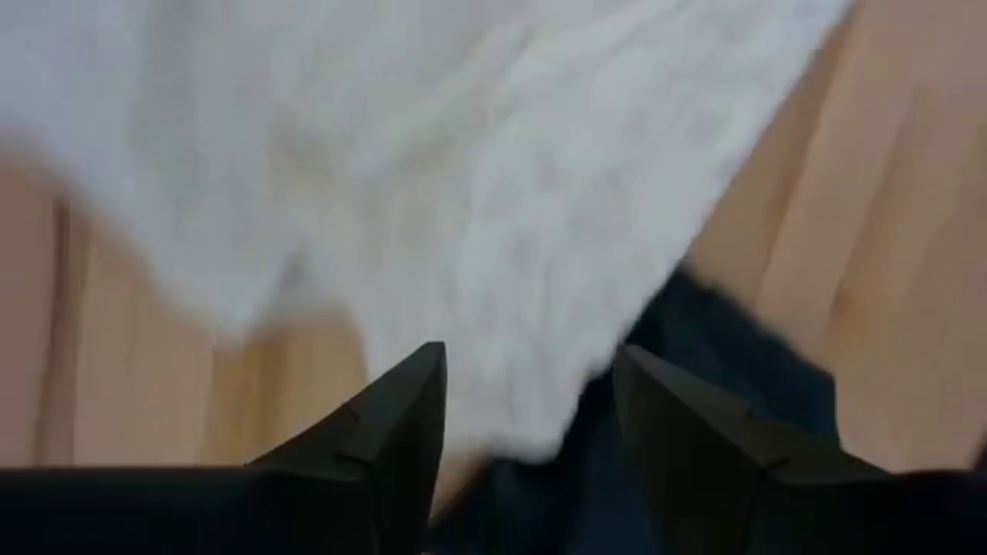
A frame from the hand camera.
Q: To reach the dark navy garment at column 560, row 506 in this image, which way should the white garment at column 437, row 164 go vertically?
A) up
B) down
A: B
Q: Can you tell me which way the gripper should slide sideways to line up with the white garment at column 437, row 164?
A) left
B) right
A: A
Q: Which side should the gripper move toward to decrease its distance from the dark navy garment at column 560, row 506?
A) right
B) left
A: A
